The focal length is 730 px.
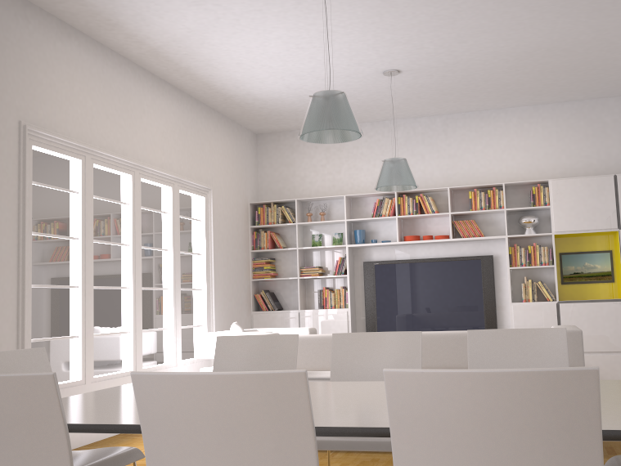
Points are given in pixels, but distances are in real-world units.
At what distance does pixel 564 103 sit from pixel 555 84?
858 mm

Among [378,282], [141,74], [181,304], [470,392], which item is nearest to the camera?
[470,392]

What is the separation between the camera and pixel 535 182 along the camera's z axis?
29.0ft

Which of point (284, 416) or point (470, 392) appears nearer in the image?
point (470, 392)

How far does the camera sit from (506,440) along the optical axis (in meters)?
1.61

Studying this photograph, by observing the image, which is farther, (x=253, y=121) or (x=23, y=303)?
(x=253, y=121)

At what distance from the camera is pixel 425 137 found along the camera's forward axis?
31.3 feet

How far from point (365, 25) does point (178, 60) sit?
1920 mm

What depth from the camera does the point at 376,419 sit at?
87.7 inches

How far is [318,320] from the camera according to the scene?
9.35 m

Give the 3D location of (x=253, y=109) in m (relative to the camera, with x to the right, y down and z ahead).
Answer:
(-0.70, -1.52, 8.93)

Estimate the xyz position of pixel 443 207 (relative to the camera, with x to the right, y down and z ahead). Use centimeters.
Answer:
(171, -33, 929)

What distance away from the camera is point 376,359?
3724 mm

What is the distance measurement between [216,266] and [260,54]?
2778 mm

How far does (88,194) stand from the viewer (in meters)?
6.26

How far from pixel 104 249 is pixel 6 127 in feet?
5.09

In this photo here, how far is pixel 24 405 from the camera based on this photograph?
6.45 feet

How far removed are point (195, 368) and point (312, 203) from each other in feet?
9.59

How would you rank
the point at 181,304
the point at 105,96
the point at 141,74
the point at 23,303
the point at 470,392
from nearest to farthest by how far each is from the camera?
the point at 470,392, the point at 23,303, the point at 105,96, the point at 141,74, the point at 181,304

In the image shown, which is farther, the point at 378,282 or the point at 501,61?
the point at 378,282

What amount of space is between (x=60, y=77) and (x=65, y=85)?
0.08 metres

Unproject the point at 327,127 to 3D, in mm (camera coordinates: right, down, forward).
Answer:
(116, -715, 4888)

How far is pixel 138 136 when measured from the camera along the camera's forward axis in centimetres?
712
